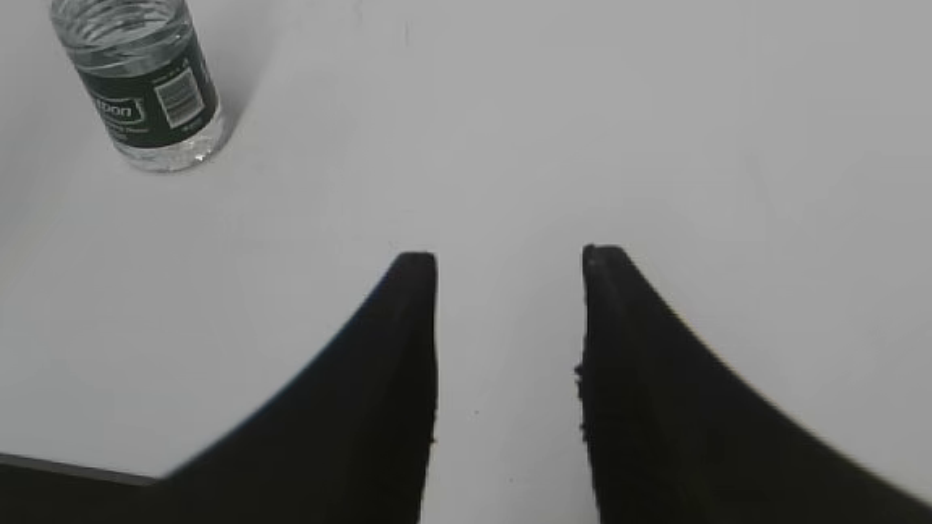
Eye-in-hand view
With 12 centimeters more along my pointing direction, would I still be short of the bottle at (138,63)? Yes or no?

Yes.

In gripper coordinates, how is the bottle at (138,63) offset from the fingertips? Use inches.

Move the gripper 6.6 inches left, 1.7 inches down and 10.0 inches forward.

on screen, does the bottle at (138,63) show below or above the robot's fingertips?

In the photo, the bottle at (138,63) is above the robot's fingertips.

